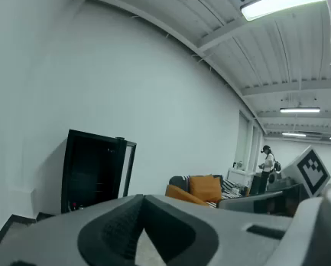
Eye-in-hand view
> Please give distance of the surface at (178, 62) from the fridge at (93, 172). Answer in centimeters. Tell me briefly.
From the surface at (178, 62) to the fridge at (93, 172) it is 189.9 centimeters.
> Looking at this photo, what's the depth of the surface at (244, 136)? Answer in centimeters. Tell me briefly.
The camera sees the surface at (244, 136) at a depth of 393.5 centimeters.
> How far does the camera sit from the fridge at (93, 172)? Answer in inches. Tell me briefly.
The depth of the fridge at (93, 172) is 35.0 inches.
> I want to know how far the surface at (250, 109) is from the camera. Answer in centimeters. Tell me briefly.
From where the picture was taken, the surface at (250, 109) is about 386.2 centimeters away.
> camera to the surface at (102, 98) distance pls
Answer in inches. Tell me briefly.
Measured from the camera, the surface at (102, 98) is 41.4 inches away.
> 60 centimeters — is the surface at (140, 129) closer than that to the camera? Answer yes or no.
No.
